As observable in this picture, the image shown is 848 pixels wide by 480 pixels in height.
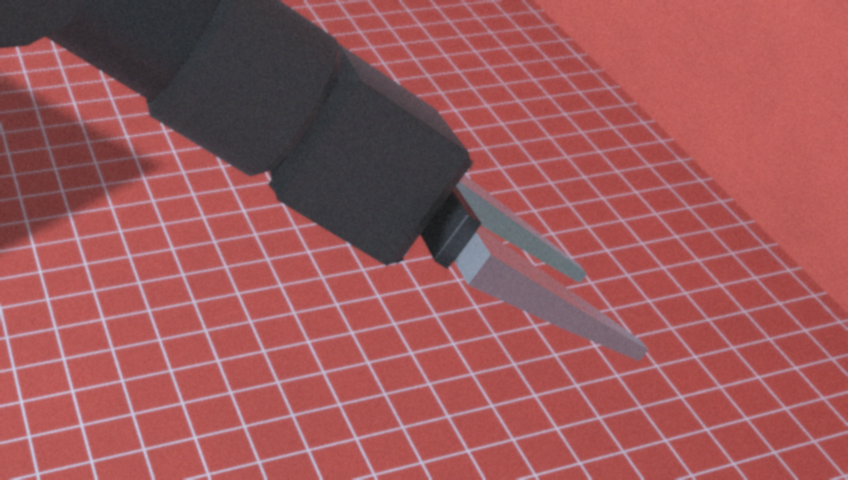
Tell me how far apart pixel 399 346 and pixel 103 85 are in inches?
13.82

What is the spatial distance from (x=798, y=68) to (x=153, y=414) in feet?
1.48

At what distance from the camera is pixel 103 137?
0.88 metres

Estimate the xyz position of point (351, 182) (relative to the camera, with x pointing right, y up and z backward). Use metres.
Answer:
(-0.023, 0.018, -0.395)

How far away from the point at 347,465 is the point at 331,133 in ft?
1.00

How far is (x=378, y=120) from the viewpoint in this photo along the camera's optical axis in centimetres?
38.9

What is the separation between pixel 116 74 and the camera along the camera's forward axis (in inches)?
15.03

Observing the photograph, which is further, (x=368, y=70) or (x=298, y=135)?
(x=368, y=70)

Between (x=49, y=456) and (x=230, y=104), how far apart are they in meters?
0.33

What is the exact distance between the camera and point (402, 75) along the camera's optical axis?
3.216ft

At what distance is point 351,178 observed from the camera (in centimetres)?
39.4

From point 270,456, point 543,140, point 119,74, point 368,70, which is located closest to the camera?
point 119,74

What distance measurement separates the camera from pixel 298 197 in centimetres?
39.3

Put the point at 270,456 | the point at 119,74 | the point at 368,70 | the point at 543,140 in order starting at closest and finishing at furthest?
the point at 119,74, the point at 368,70, the point at 270,456, the point at 543,140

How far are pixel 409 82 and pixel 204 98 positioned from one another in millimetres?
604

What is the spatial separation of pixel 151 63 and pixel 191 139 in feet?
0.10

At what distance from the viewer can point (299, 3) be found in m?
1.06

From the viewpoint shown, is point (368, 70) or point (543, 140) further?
point (543, 140)

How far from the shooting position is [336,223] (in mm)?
399

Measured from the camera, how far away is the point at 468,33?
1.05 m

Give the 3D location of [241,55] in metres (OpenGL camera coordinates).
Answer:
(-0.055, 0.055, -0.374)

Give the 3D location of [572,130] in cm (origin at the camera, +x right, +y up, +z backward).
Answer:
(11.2, 8.2, -93.6)
